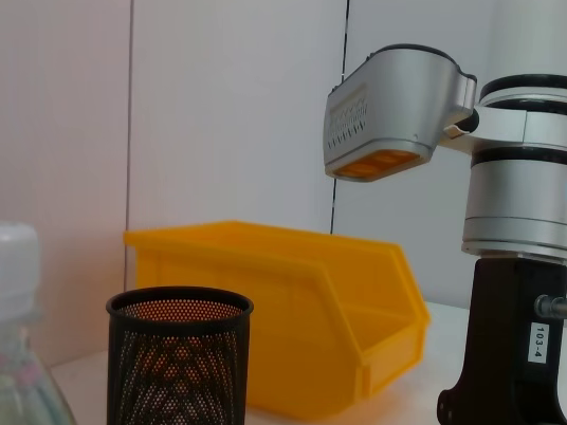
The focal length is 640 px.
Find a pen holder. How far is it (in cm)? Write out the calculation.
Pixel: (177, 386)
Opposite edges: (107, 386), (247, 386)
Size in the image = 247 - 107 = 140 px
Real size ≈ 7.7 cm
Distance from the camera = focal length · real size / size in the image = 640 · 7.7 / 140 = 35.2 cm
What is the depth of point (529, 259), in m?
0.292
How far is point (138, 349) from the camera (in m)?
0.340
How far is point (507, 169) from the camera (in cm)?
29.5
